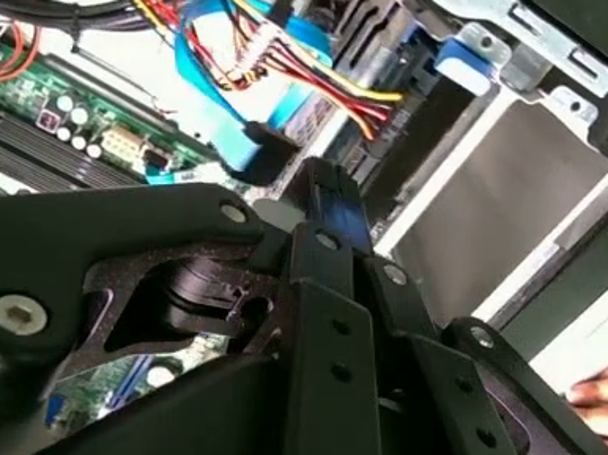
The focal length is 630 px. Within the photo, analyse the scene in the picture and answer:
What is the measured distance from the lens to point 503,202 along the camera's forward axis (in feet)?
0.94

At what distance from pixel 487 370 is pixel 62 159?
0.29 meters

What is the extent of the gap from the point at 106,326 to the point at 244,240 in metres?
0.03

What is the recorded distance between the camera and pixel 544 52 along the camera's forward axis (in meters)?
0.18

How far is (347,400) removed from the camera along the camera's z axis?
0.08 m

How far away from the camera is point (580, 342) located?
17.46 inches

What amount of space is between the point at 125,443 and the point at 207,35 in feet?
0.93

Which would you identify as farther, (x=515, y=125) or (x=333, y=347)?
(x=515, y=125)

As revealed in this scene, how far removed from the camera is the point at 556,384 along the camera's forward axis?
1.493ft

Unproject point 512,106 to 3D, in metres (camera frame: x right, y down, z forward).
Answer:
(0.104, -0.061, 0.317)

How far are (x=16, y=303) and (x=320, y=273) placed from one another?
54 millimetres

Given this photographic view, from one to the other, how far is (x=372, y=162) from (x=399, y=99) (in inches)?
0.99

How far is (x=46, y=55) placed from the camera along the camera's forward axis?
0.33 m

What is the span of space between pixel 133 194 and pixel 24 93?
0.27 metres

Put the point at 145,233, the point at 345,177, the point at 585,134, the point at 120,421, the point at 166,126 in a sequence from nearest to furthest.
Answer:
1. the point at 120,421
2. the point at 145,233
3. the point at 345,177
4. the point at 585,134
5. the point at 166,126

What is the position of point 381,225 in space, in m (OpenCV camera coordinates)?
(0.027, 0.000, 0.221)

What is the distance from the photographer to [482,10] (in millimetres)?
171

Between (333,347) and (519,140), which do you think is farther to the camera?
(519,140)

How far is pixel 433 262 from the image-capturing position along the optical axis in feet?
1.05

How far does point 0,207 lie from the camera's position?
0.08 meters

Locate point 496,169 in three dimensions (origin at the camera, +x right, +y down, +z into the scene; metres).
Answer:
(0.093, -0.028, 0.305)

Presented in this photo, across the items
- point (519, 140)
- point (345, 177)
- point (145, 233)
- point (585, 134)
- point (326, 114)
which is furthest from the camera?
point (519, 140)
